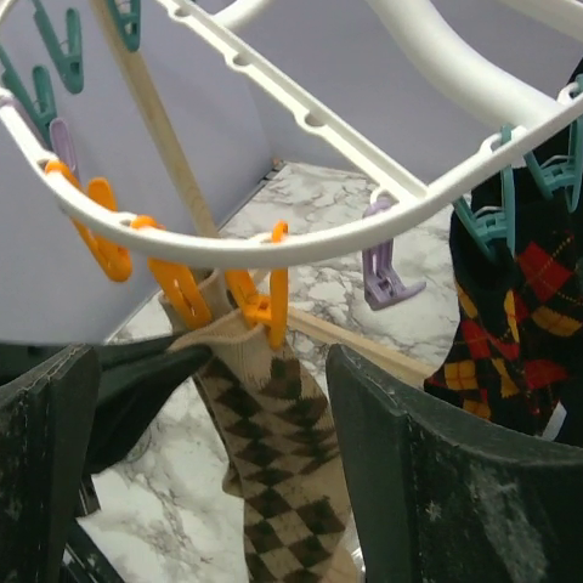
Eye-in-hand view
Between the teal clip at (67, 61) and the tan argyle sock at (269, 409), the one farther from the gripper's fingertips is the teal clip.
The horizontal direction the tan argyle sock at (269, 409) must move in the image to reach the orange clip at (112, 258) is left.
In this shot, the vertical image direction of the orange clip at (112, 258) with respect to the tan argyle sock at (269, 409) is up.
